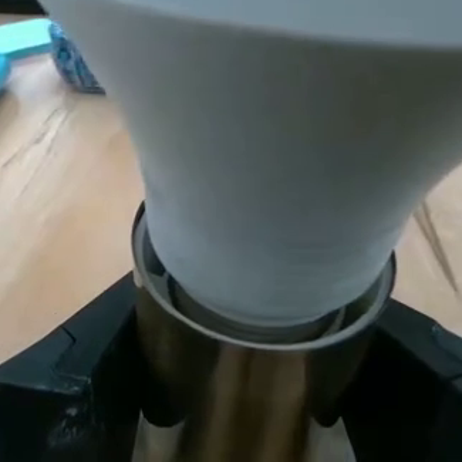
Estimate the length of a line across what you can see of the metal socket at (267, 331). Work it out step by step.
Physical size ~ 3.8 cm
Endpoints: (138, 331), (374, 331)
Apparent size = 374 - 138 = 236 px
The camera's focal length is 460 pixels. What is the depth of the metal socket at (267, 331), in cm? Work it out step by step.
Distance from the camera = focal length * physical size / apparent size = 460 * 3.8 / 236 = 7.4 cm
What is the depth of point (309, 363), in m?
0.07
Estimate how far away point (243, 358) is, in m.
0.07
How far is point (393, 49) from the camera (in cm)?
3.7
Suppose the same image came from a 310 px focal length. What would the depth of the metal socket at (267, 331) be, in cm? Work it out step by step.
Distance from the camera = focal length * physical size / apparent size = 310 * 3.8 / 236 = 5.0 cm
